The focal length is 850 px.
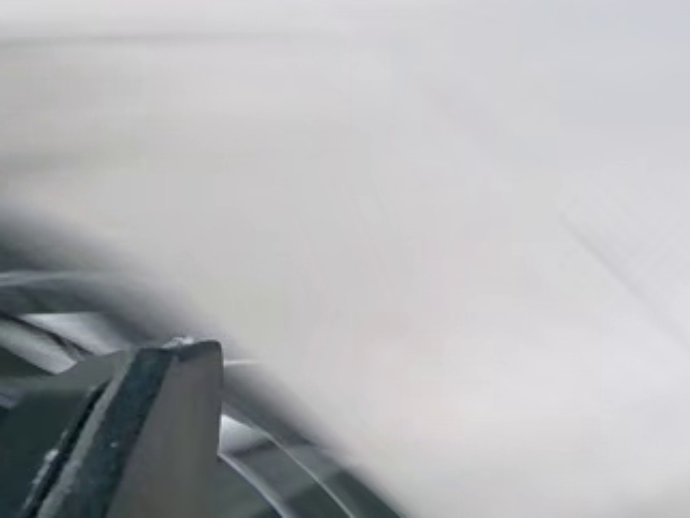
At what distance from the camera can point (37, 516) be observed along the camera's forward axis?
0.063 metres

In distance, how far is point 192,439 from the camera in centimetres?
8.7

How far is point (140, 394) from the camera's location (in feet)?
0.251

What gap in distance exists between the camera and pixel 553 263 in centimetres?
32.9
